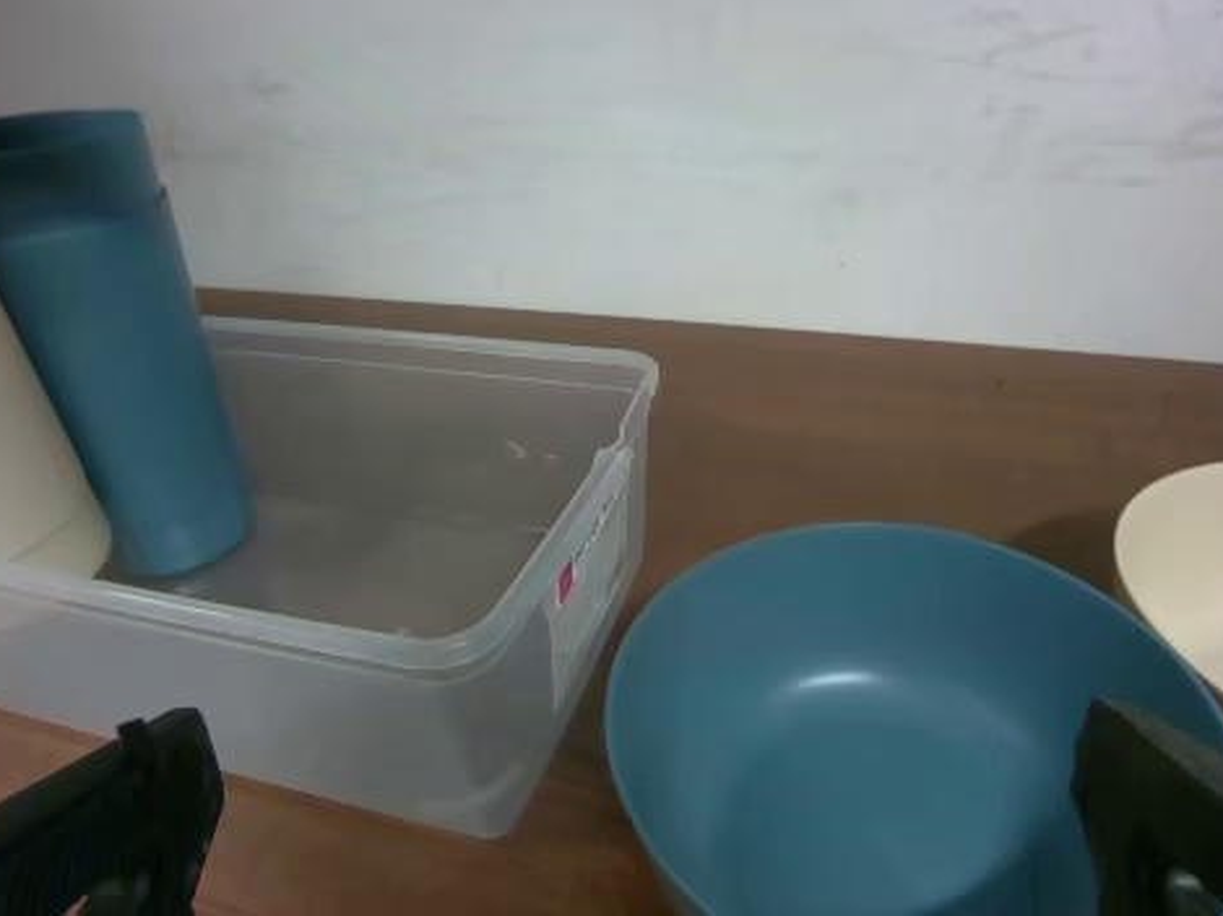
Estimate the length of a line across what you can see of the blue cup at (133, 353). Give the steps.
True size ≈ 20.7 cm
Endpoints: (24, 118), (226, 552)
Size in pixels = √((226 - 24)² + (552 - 118)²) = 479 px
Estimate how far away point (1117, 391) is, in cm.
52.2
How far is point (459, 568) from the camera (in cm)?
39.9
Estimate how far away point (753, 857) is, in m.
0.263
